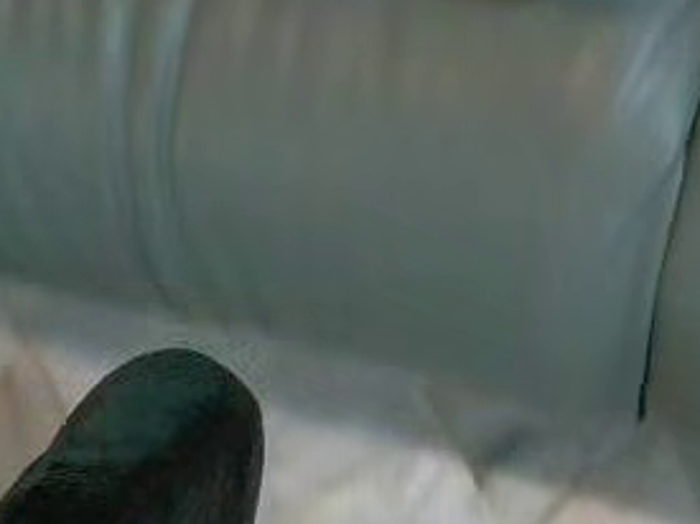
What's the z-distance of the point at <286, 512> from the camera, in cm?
Maybe 75 centimeters.

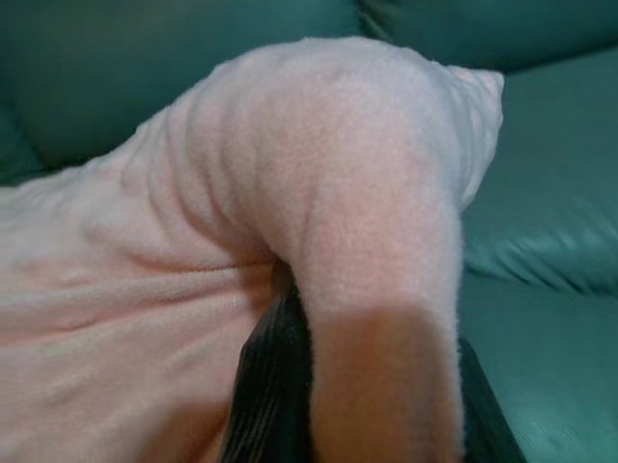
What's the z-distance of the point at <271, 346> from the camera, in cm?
Maybe 7 centimeters.

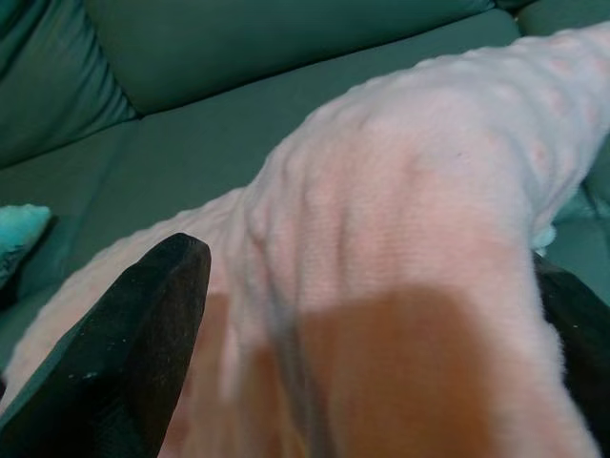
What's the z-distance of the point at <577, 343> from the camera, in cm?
Maybe 6 centimeters.

